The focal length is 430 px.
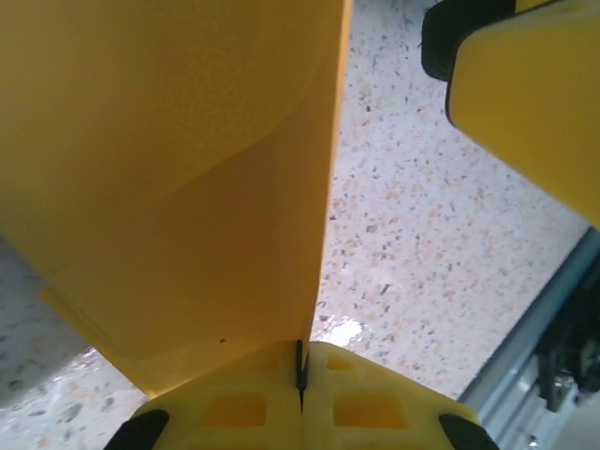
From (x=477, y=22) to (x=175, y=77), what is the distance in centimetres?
7.1

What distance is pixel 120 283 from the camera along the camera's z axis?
0.338 ft

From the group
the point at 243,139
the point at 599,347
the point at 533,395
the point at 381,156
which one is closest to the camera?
the point at 243,139

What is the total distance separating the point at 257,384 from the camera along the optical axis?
71mm

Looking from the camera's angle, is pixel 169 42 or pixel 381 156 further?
pixel 381 156

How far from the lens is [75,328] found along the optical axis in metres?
0.10

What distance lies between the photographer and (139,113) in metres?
0.10

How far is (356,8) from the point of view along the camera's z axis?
13.8 centimetres

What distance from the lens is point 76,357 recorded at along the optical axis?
101 mm

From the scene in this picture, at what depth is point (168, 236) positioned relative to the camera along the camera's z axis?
109 mm

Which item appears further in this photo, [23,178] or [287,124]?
[287,124]

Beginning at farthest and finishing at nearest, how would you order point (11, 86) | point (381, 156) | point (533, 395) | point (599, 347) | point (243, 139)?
point (599, 347) → point (533, 395) → point (381, 156) → point (243, 139) → point (11, 86)

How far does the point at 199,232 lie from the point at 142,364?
37mm

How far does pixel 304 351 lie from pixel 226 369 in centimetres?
1.5

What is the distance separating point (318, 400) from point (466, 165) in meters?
0.16

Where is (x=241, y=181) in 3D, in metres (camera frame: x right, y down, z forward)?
(-0.016, -0.012, 0.119)

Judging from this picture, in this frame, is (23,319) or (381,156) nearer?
(23,319)

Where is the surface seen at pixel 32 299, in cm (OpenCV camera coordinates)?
(-5.8, 1.6, 9.2)

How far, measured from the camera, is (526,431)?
316 mm

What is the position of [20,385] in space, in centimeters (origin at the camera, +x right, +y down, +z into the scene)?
(-6.2, 3.5, 9.4)

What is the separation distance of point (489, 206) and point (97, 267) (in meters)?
0.19

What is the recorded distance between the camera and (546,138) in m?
0.06

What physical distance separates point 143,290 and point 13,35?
6.2 cm
